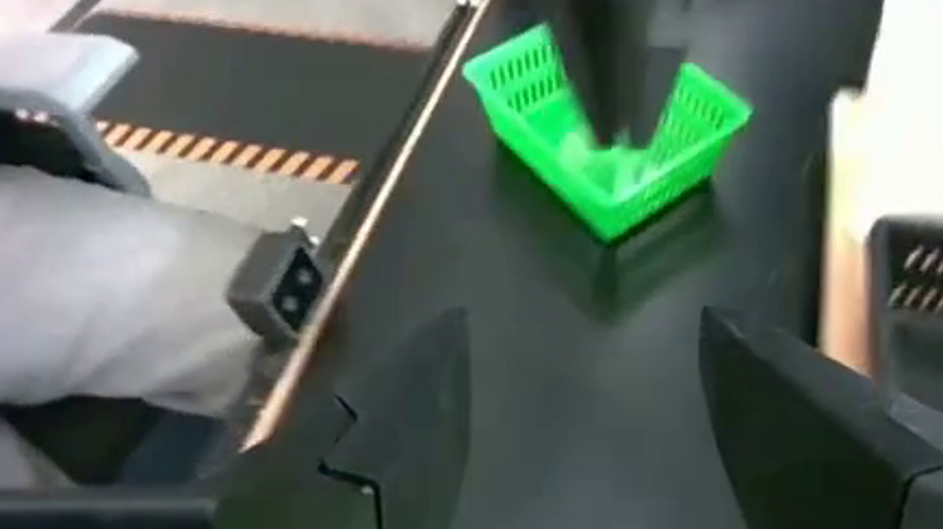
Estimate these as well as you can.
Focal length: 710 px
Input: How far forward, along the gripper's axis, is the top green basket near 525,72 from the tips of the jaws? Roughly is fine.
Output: 42 centimeters
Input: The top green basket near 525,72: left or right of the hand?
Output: left
